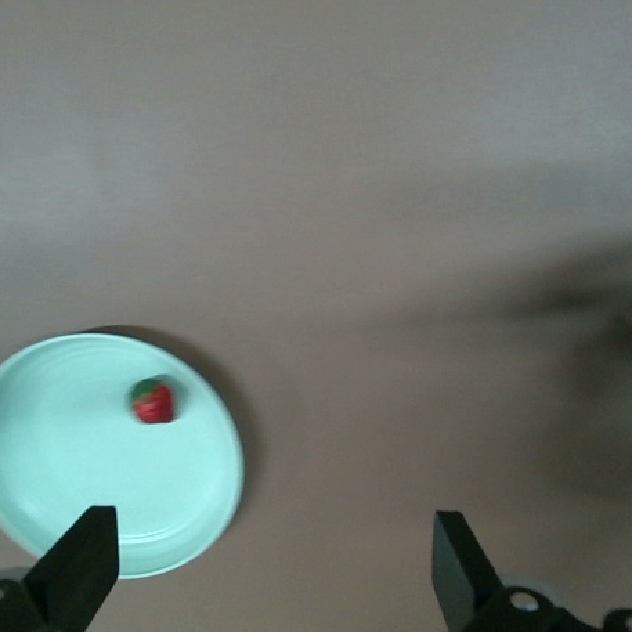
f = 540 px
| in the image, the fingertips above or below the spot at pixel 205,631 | above |
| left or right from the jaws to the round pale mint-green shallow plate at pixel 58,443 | left |
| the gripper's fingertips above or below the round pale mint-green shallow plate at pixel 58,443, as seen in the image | below |
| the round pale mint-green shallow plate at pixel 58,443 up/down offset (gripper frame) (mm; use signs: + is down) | 40 |
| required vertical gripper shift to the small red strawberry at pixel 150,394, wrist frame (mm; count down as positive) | -4 |
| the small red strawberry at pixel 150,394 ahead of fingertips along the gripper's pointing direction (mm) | 209 |
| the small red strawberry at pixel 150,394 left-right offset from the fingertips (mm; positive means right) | -101 |
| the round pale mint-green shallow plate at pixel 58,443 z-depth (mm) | 409 |
